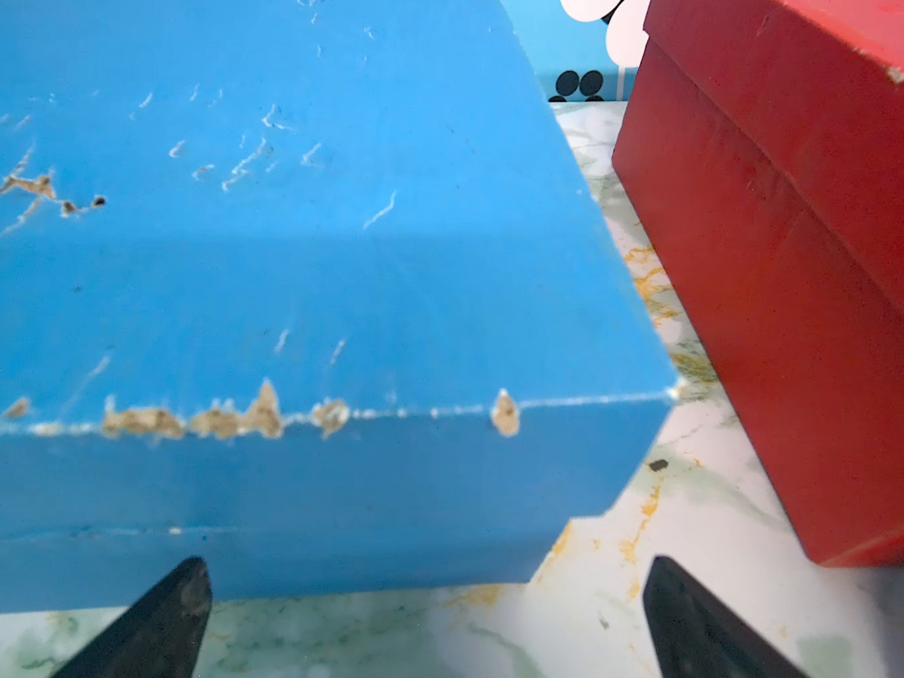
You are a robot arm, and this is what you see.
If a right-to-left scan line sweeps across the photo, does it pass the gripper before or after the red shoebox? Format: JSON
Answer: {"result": "after"}
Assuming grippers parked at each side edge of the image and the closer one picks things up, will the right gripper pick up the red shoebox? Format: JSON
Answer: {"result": "yes"}
